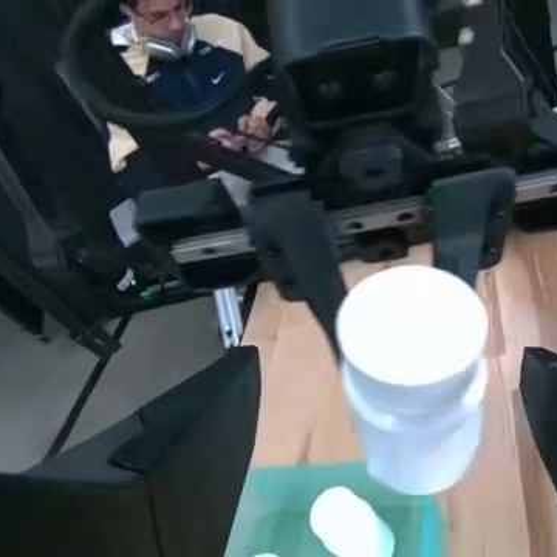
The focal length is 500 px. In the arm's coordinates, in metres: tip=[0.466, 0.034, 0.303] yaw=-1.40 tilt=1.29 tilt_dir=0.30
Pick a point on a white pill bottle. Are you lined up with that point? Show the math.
White pill bottle: at (412, 327)
Where the gripper would land if lowered straight down: (409, 382)
Error right in the picture ≈ 0.003 m
Error up in the picture ≈ 0.014 m
Picture right, in the arm's axes = (cos(yaw), sin(yaw)) = (cos(-1.40), sin(-1.40)) = (0.170, -0.985)
Picture up, in the arm's axes = (-sin(yaw), cos(yaw)) = (0.985, 0.170)
Move = error right * picture right + error up * picture up = 0.003 * (0.170, -0.985) + 0.014 * (0.985, 0.170) = (0.014, -0.001) m
Target = tip + move = (0.466, 0.034) + (0.014, -0.001) = (0.480, 0.033) m
Distance to move = sqrt(0.014^2 + (-0.001)^2) = 0.014 m
Lined up (within 0.02 m)? 0.014 < 0.02, so yes
